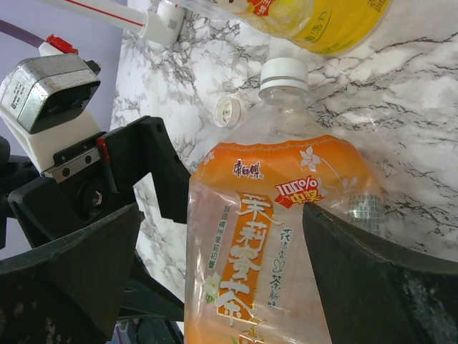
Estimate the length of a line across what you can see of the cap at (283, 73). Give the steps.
Actual size ≈ 2.8 cm
Opposite edges: (261, 73), (308, 73)
Size in pixels = 308 − 261 = 47 px
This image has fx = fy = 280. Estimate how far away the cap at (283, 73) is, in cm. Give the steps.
Depth = focal length × actual size / size in pixels = 280 × 2.8 / 47 = 16.7 cm
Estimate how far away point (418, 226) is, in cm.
14.6
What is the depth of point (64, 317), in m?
0.08
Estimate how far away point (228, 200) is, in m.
0.17
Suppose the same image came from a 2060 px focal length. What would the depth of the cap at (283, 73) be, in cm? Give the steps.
Depth = focal length × actual size / size in pixels = 2060 × 2.8 / 47 = 122.7 cm
